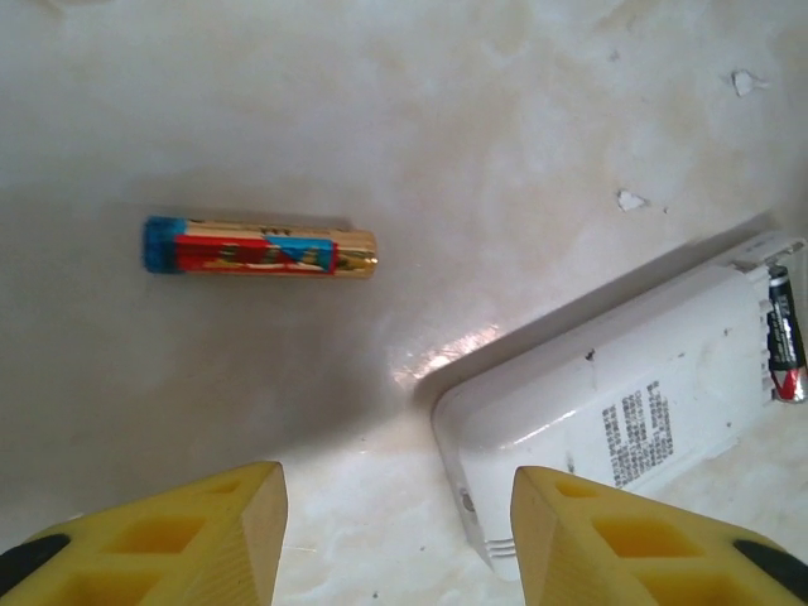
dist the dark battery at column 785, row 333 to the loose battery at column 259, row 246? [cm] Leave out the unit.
14.8
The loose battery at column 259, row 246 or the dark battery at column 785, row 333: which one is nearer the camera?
loose battery
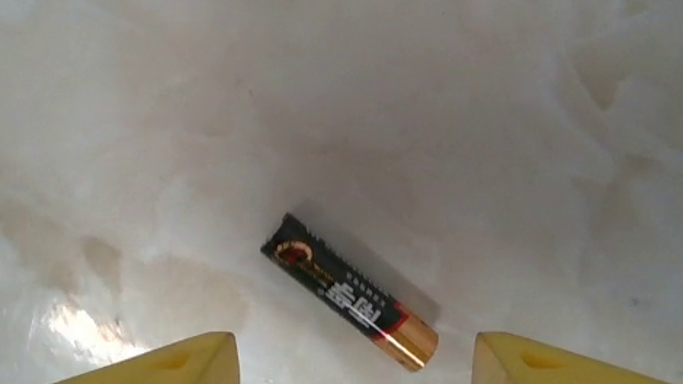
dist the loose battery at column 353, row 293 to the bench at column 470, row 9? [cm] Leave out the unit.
6.5
